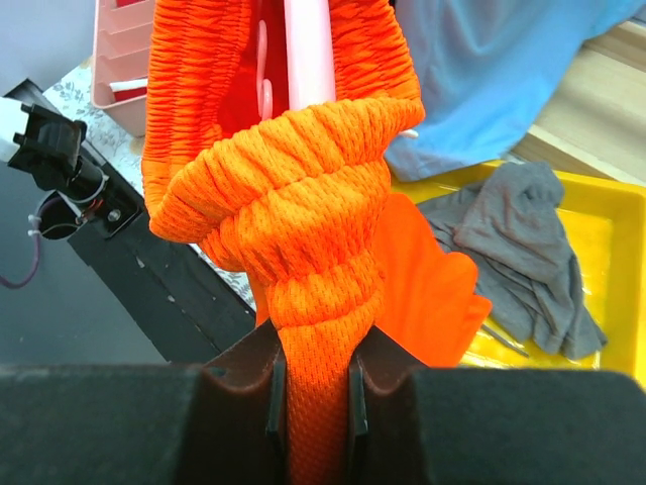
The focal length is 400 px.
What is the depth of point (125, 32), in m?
0.66
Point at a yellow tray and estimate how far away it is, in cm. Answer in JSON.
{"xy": [602, 212], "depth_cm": 48.0}
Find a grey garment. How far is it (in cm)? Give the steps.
Location: (501, 221)
Edges: (482, 181), (566, 356)
Size in pixels = √((566 − 482)² + (356 − 181)²) = 194 px
Real size ≈ 20.6 cm
Depth = focal length × real size / size in pixels = 400 × 20.6 / 194 = 42.5 cm
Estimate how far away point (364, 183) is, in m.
0.09
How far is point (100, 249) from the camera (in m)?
0.58
